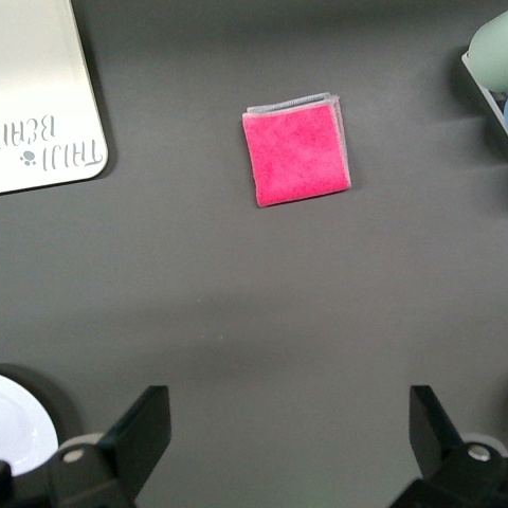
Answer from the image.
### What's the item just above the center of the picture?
a folded pink cloth

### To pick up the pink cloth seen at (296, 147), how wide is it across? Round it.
~5 inches.

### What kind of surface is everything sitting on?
a plain, smooth gray surface

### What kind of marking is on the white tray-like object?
It has gray lettering and a small gray paw print.

